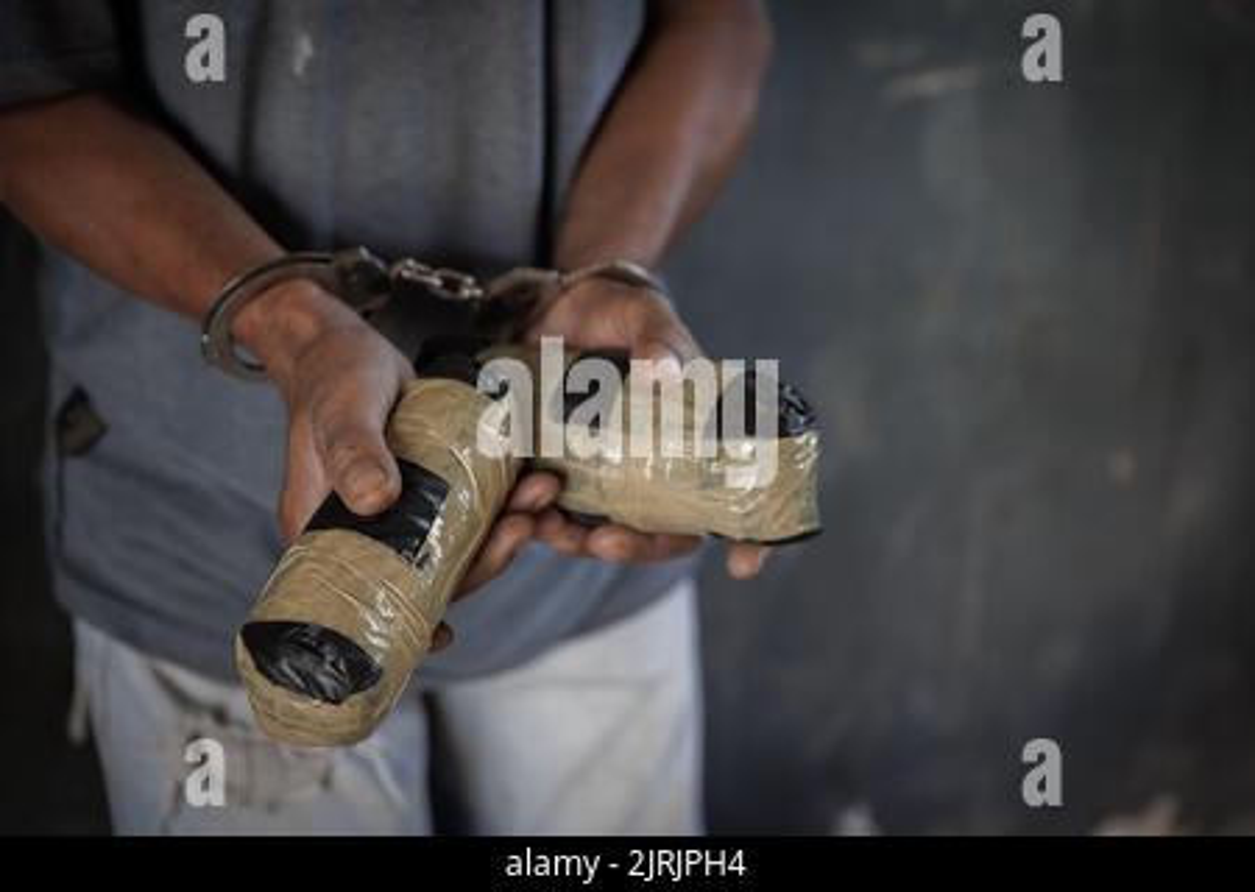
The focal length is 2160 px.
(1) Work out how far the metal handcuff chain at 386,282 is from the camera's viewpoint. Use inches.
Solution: 40.9 in
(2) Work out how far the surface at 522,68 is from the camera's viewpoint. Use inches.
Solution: 42.3 in
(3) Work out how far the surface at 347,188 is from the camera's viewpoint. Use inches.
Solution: 42.6 in
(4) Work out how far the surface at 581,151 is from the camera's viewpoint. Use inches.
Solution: 45.1 in
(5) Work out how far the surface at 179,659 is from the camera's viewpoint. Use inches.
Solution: 43.2 in
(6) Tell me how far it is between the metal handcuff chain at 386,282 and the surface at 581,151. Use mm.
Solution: 160 mm
